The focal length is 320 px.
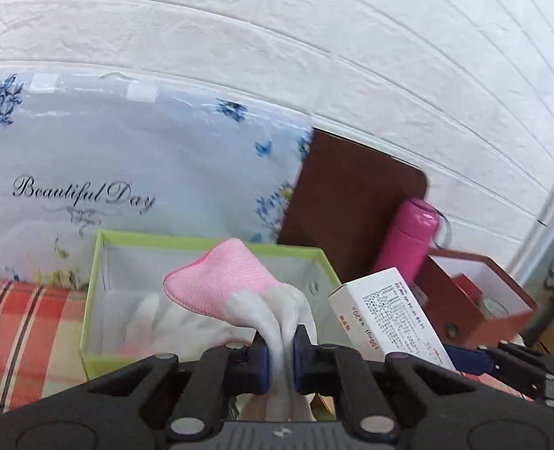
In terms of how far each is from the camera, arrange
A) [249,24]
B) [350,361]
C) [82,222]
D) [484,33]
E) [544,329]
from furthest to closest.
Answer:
[544,329] → [484,33] → [82,222] → [249,24] → [350,361]

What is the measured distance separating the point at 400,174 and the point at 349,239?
0.117 meters

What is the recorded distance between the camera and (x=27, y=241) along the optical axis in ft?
1.001

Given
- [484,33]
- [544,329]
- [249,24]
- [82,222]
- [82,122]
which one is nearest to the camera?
[82,122]

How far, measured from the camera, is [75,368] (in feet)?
0.840

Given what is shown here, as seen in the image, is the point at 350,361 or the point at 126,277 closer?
the point at 350,361

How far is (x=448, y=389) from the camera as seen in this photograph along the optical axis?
0.070 meters

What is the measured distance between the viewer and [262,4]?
0.281 metres

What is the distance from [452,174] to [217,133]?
1.264 feet

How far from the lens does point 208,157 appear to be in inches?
13.04

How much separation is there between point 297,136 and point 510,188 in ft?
1.663

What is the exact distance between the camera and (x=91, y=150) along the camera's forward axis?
28.6cm

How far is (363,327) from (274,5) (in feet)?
1.045

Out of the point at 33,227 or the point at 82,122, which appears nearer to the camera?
the point at 82,122

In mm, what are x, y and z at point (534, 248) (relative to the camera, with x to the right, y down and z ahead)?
(698, 45, 666)

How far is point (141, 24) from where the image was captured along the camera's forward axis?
10.17 inches

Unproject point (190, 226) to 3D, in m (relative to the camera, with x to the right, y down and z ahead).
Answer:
(-0.101, 0.000, 0.365)

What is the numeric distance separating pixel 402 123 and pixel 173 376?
1.375 feet

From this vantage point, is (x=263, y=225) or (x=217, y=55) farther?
(x=263, y=225)

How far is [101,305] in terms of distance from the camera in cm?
29.7

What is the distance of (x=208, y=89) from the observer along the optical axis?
0.315 metres

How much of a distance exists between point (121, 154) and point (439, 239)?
0.536m

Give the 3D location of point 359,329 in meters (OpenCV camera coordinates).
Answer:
(0.050, 0.062, 0.180)
